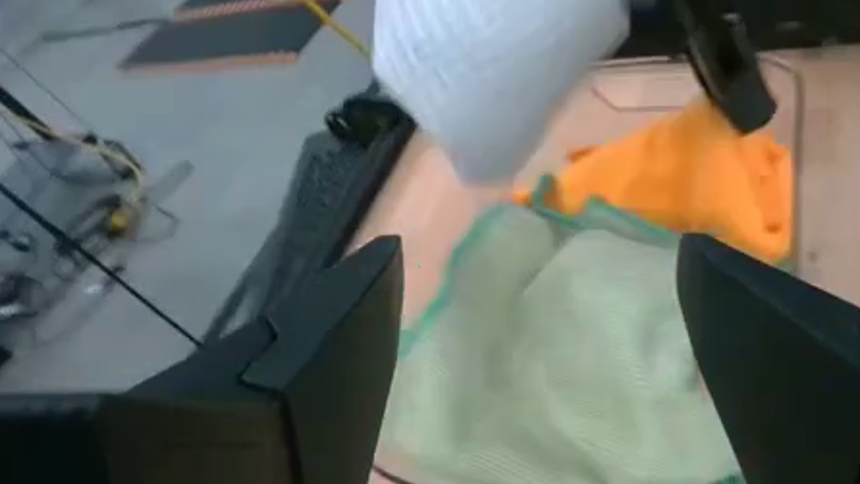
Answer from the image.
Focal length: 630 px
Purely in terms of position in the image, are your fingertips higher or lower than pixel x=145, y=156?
lower
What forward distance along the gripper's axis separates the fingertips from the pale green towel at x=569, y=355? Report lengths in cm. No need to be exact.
12
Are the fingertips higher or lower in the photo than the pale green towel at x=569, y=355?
higher
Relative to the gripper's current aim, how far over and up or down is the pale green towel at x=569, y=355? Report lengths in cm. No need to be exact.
right by 2 and down by 11
